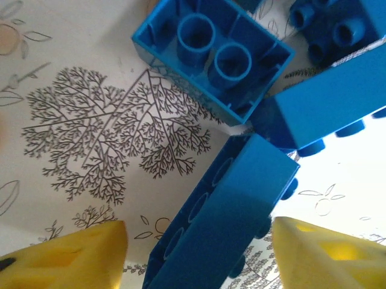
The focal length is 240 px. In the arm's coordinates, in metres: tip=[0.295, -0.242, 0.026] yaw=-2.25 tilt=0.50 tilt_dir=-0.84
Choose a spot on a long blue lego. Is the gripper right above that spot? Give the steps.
Long blue lego: pixel (232, 205)
Going straight down, the gripper lands at: (199, 230)
Error right in the image ≈ 0.009 m
Error up in the image ≈ 0.015 m
Image right, in the arm's axes = (cos(yaw), sin(yaw)) = (cos(-2.25), sin(-2.25)) = (-0.628, -0.778)
Image up, in the arm's axes = (-sin(yaw), cos(yaw)) = (0.778, -0.628)
Move = error right × image right + error up × image up = 0.009 × (-0.628, -0.778) + 0.015 × (0.778, -0.628) = (0.006, -0.016) m
Target = tip + move = (0.295, -0.242) + (0.006, -0.016) = (0.301, -0.258) m
Length of the move = √(0.006² + (-0.016)²) = 0.017 m
Lined up (within 0.02 m)? 0.017 < 0.02, so yes
